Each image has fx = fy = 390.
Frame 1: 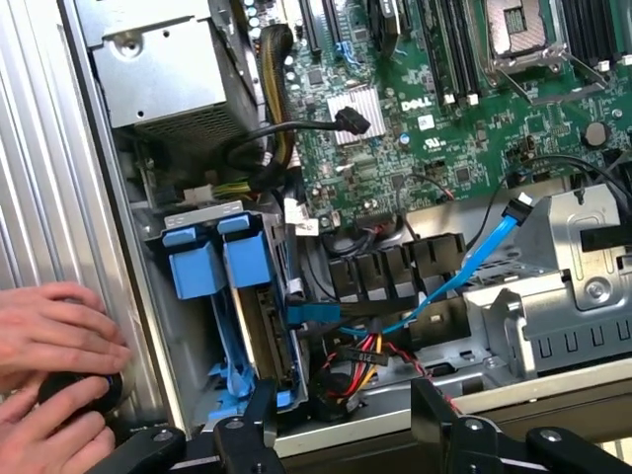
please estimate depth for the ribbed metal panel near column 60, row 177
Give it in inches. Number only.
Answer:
14.8
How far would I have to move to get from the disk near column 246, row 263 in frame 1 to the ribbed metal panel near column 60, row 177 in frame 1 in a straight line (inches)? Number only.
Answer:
10.8
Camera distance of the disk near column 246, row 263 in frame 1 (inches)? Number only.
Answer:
8.6
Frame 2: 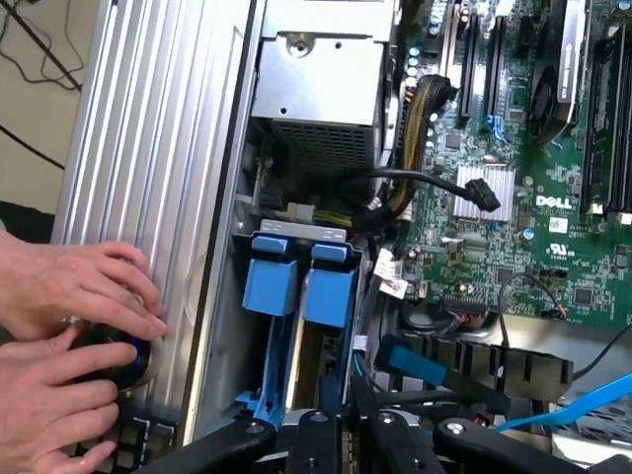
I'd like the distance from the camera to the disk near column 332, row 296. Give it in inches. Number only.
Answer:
7.7
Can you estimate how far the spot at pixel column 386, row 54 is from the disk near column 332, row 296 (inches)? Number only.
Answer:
5.0
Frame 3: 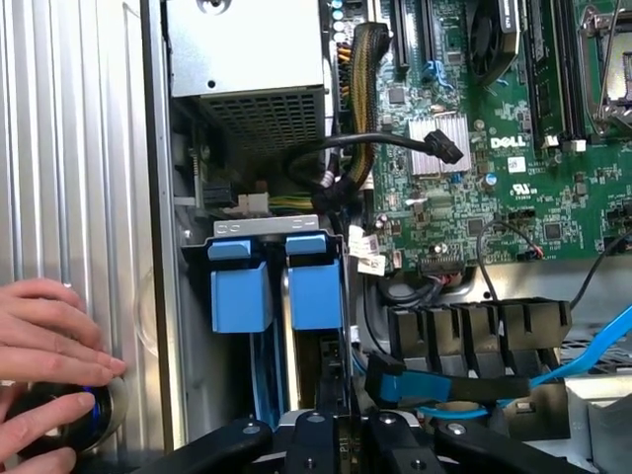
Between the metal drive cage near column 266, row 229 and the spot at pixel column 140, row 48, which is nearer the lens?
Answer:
metal drive cage near column 266, row 229
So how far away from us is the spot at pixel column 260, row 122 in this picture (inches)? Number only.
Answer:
7.7
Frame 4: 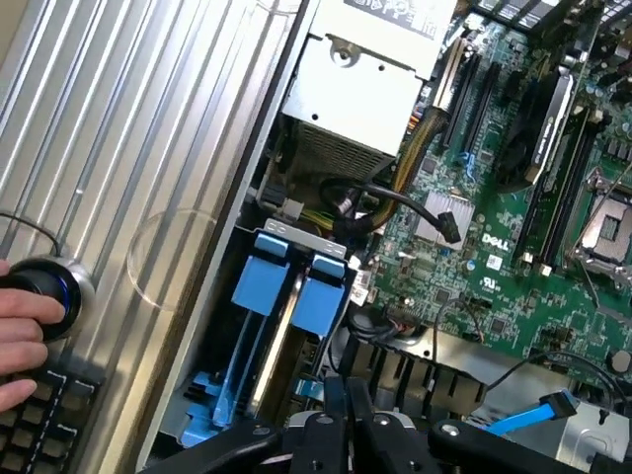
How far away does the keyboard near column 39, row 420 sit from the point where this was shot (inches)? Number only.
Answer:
12.2
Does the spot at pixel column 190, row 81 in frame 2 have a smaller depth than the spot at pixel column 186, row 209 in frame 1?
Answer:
No.
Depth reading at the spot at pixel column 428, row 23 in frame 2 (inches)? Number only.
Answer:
13.4
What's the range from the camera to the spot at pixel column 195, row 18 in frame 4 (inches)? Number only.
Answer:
14.4
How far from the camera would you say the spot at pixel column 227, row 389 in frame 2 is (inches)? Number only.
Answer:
9.3
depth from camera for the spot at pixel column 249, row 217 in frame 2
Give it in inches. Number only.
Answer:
8.9
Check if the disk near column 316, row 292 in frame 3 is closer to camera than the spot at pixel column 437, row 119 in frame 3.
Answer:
Yes.
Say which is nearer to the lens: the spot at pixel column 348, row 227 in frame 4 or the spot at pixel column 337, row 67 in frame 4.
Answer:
spot at pixel column 337, row 67 in frame 4
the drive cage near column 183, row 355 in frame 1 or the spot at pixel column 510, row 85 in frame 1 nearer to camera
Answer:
drive cage near column 183, row 355 in frame 1
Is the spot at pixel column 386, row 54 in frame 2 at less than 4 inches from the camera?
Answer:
No.
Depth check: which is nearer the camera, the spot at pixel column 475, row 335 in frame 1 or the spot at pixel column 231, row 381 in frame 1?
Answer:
spot at pixel column 231, row 381 in frame 1
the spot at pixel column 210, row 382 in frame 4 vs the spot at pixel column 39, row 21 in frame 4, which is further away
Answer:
spot at pixel column 39, row 21 in frame 4
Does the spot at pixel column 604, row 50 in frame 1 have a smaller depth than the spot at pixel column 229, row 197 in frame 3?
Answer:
No.
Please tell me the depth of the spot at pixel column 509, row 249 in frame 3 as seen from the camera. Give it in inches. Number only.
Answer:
11.8
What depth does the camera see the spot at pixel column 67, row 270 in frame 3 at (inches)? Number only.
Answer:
13.2
